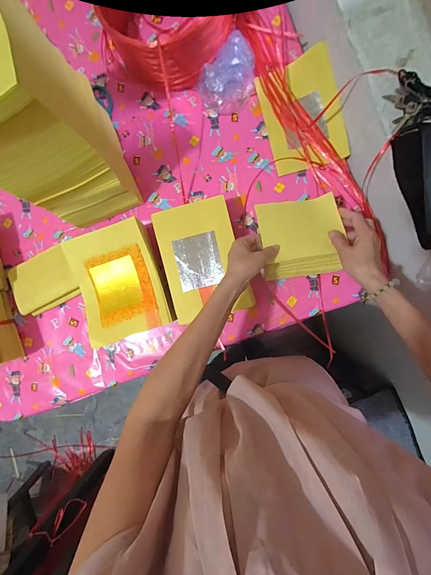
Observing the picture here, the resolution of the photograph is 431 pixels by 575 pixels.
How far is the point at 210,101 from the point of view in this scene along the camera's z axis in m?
0.617

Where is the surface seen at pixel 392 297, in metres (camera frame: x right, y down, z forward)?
(0.258, 0.015, 0.401)

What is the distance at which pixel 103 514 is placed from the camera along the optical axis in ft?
0.792

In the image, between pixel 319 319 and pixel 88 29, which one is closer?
pixel 88 29

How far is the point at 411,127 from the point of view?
465 millimetres

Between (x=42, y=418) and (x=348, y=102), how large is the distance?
1.789 meters

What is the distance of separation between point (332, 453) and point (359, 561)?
62 mm

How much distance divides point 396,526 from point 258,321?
453 mm

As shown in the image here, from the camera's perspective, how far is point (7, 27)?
0.331m

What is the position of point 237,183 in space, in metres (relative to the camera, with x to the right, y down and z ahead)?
(0.051, -0.240, 0.634)

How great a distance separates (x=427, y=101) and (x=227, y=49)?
1.293 ft

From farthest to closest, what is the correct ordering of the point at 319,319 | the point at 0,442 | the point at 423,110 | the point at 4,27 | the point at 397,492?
the point at 0,442, the point at 319,319, the point at 423,110, the point at 4,27, the point at 397,492

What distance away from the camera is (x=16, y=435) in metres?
1.443

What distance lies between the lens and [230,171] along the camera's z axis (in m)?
0.637

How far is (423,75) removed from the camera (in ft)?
1.595

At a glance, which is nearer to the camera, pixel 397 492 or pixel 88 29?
pixel 397 492

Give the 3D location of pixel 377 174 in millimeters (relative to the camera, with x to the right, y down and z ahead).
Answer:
(330, -229, 560)

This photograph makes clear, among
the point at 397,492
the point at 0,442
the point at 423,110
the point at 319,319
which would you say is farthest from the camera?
the point at 0,442

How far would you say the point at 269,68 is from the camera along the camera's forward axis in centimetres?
62.3

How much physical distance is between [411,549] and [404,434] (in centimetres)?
76.7

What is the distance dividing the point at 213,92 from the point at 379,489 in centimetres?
69.4

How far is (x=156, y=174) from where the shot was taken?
64.2cm

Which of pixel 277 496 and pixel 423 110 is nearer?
pixel 277 496
